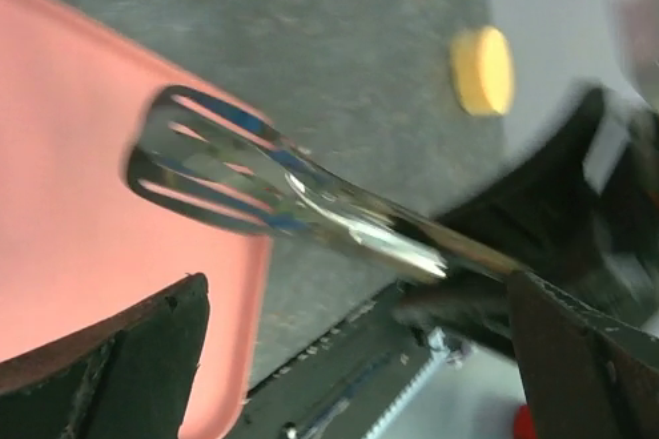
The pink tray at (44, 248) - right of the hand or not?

Nope

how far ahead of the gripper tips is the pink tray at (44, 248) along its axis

69 mm

